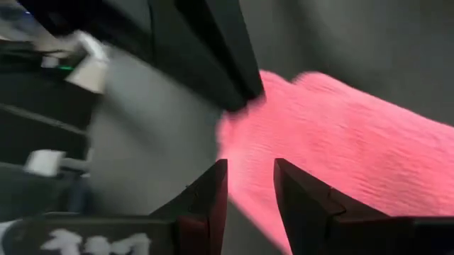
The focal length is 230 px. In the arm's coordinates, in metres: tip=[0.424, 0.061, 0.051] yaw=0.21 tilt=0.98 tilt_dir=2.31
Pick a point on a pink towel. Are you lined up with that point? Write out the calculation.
Pink towel: at (376, 149)
Going straight down, the gripper lands at: (297, 187)
Offset right in the image ≈ 0.049 m
Offset up in the image ≈ 0.015 m
Image right, in the arm's axes = (cos(yaw), sin(yaw)) = (cos(0.21), sin(0.21)) = (0.978, 0.208)
Image up, in the arm's axes = (-sin(yaw), cos(yaw)) = (-0.208, 0.978)
Move = offset right × image right + offset up × image up = 0.049 × (0.978, 0.208) + 0.015 × (-0.208, 0.978) = (0.045, 0.025) m
Target = tip + move = (0.424, 0.061) + (0.045, 0.025) = (0.469, 0.086) m
Distance to move = √(0.045² + 0.025²) = 0.051 m
Lined up (within 0.02 m)? 0.051 ≥ 0.02, so no
